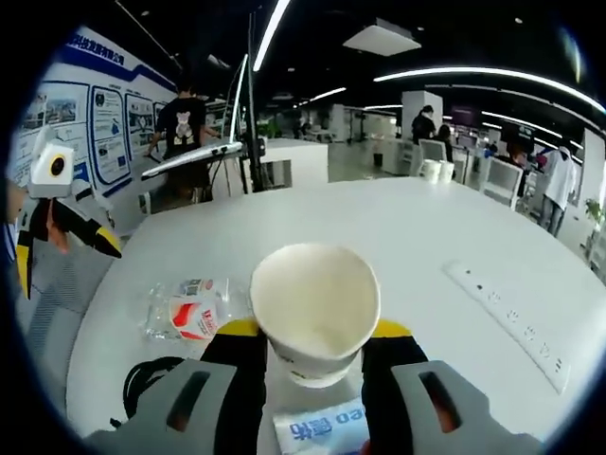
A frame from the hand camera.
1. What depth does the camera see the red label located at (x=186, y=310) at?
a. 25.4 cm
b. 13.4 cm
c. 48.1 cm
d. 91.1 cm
b.
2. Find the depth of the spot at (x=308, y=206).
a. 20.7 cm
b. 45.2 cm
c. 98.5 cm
b.
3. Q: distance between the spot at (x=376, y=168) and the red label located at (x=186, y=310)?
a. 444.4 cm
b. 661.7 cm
a.
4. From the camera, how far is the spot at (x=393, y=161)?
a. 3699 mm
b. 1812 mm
a.
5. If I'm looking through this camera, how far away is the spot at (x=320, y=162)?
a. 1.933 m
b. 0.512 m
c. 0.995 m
a.
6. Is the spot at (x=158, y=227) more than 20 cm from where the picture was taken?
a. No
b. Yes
b.
